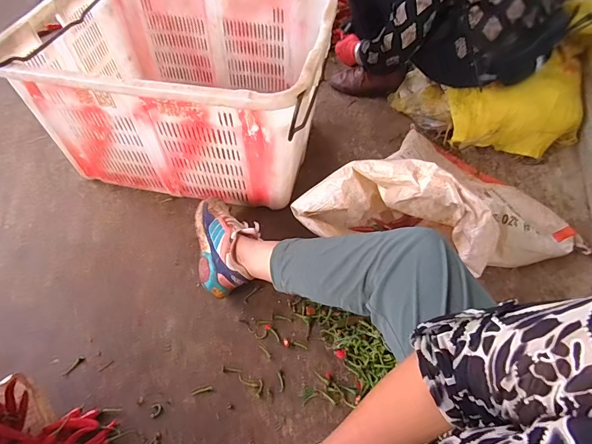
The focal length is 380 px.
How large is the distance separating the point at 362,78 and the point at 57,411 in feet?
3.85

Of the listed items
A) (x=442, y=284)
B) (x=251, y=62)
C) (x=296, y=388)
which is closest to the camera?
(x=442, y=284)

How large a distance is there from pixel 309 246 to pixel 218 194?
1.222ft

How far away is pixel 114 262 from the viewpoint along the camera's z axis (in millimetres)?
878

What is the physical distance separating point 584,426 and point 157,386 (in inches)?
27.91

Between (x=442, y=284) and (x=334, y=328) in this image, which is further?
(x=334, y=328)

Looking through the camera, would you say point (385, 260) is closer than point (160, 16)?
Yes

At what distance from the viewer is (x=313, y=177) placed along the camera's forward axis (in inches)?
42.00

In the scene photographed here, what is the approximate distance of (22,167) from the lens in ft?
3.44

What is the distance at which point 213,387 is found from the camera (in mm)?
715

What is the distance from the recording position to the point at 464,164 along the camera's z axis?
106.9 centimetres

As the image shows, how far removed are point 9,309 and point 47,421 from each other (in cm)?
28.6

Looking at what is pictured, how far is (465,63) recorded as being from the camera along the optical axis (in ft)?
3.26

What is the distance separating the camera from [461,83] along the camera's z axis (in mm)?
1058

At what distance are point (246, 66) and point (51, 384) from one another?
0.94 metres

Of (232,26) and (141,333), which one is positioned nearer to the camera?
(141,333)

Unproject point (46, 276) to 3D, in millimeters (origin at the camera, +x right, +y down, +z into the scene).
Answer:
(-572, 128, 853)

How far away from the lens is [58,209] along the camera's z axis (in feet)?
3.19

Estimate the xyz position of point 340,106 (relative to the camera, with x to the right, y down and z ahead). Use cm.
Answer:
(14.2, -36.6, 125.1)

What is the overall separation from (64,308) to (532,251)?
102.6cm

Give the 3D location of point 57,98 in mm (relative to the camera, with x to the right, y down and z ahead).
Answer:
(-494, -252, 793)

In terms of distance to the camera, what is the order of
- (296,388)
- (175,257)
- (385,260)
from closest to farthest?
(385,260), (296,388), (175,257)

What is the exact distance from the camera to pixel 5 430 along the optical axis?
60.1 centimetres
